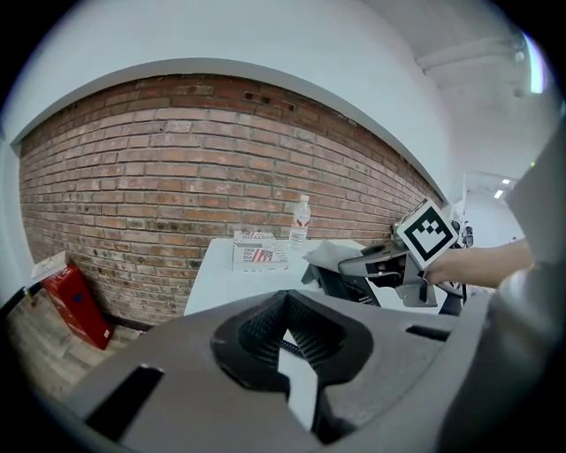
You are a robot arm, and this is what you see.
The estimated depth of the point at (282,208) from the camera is 61.6 cm.
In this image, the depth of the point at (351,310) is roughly 6.7 cm.
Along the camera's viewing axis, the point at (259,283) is 32.6 cm out.
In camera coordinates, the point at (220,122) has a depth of 42.8 cm.
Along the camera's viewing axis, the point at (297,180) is 60.1 cm out.
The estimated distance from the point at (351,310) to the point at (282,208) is 56.6 cm.
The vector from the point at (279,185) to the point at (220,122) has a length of 36.4 cm.
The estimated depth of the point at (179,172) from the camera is 43.0 cm.
